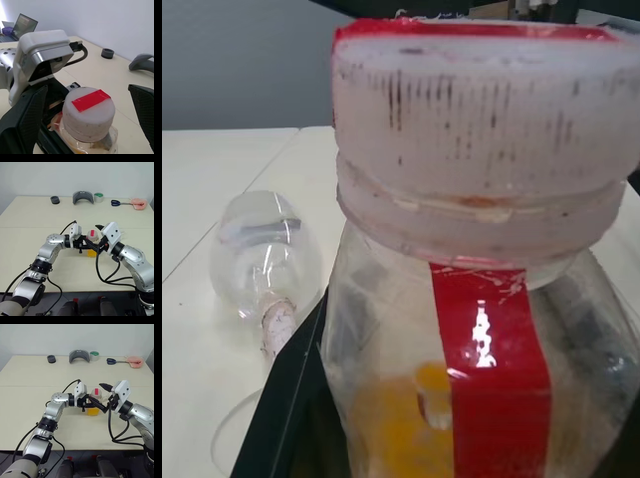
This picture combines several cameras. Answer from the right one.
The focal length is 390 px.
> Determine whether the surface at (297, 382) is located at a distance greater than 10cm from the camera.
No.
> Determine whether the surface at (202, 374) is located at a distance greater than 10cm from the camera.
Yes.
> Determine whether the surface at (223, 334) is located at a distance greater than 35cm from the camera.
No.
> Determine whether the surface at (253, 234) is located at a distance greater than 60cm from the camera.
No.
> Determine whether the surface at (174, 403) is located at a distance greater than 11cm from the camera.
Yes.
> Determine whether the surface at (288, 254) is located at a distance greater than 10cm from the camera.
Yes.
